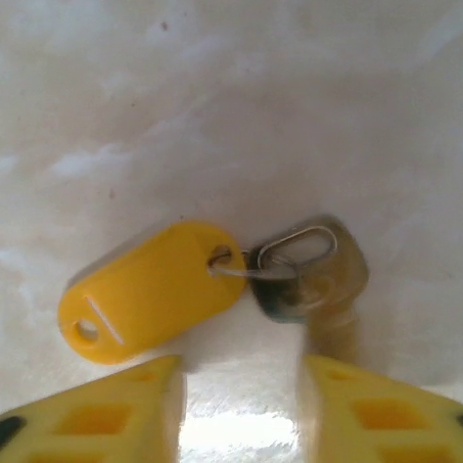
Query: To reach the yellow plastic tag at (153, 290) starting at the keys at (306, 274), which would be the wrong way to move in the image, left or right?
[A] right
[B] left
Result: A
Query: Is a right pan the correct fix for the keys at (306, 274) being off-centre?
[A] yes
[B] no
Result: A
